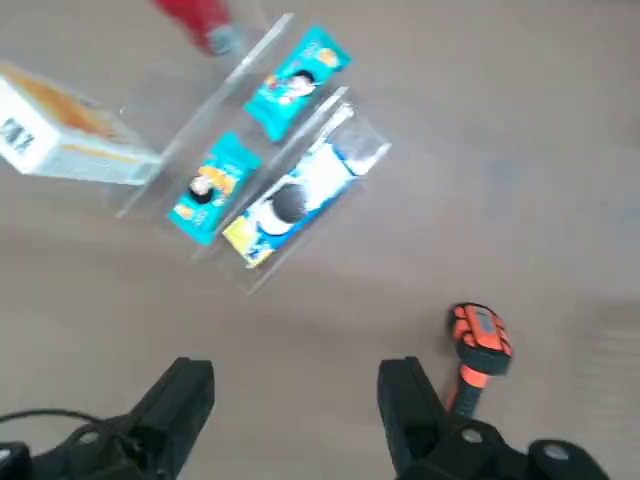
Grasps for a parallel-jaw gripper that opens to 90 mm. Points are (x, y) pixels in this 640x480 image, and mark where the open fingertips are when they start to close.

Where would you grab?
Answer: [[272, 65], [323, 112]]

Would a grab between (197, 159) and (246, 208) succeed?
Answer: Yes

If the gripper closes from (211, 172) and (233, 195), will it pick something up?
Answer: No

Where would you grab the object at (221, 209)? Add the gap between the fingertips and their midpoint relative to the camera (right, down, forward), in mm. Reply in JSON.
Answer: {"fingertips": [[184, 177], [245, 215]], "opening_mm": 87, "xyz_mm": [-130, -58, 468]}

